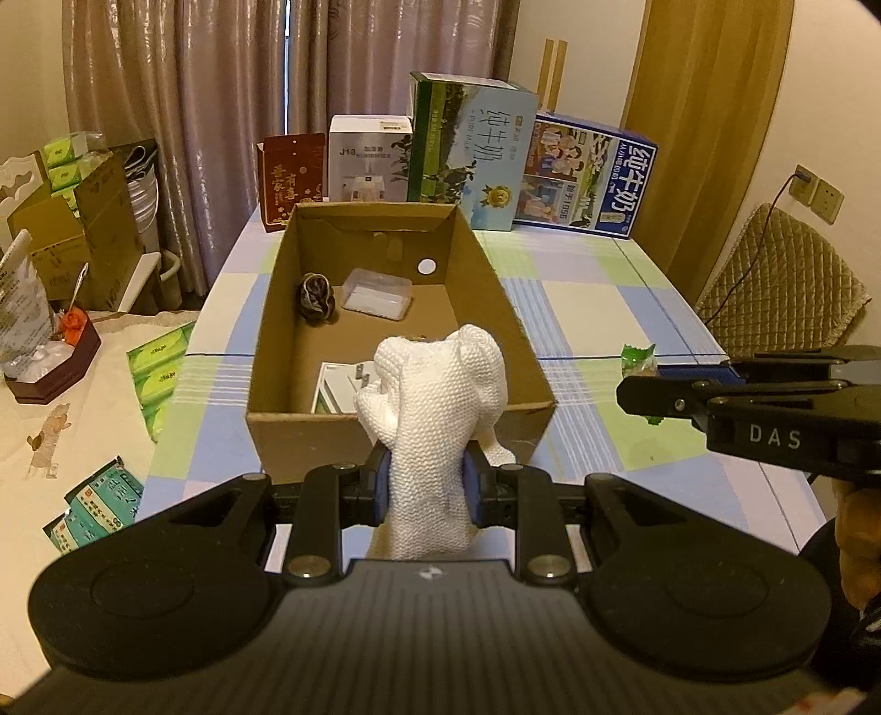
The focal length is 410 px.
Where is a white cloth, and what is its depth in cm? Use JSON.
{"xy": [439, 395], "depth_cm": 13.3}
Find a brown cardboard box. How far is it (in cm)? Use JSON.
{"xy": [331, 239], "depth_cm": 51.6}
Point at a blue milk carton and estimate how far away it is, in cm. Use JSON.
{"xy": [472, 125], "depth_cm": 59.5}
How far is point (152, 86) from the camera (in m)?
1.035
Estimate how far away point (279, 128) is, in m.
1.327
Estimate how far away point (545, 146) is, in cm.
67.3
